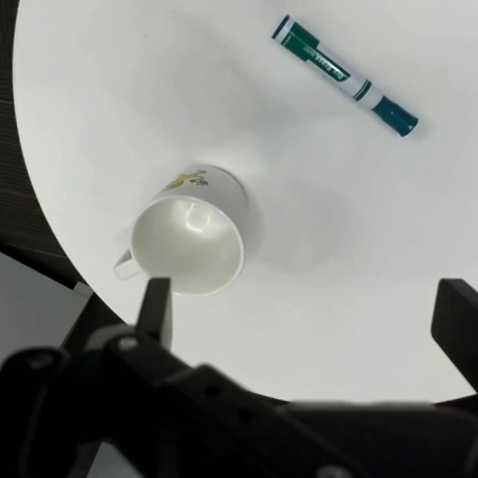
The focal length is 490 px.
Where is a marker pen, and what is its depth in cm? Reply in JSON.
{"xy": [295, 38], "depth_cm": 36.2}
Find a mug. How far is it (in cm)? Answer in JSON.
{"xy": [189, 226], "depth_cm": 47.5}
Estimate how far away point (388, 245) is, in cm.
45.0
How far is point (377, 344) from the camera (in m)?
0.510
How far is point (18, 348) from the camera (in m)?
1.152
